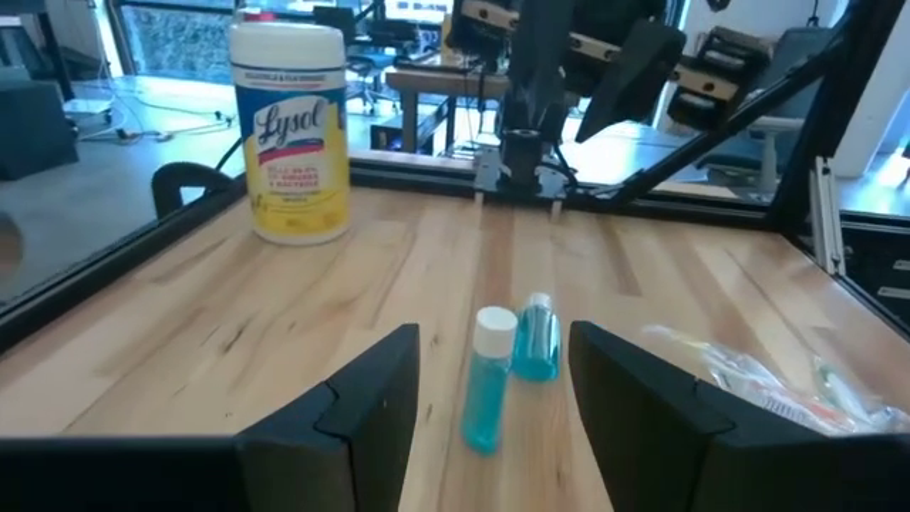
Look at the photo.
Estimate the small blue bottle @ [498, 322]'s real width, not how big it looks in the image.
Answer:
About 21 mm
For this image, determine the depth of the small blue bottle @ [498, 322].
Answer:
About 248 mm
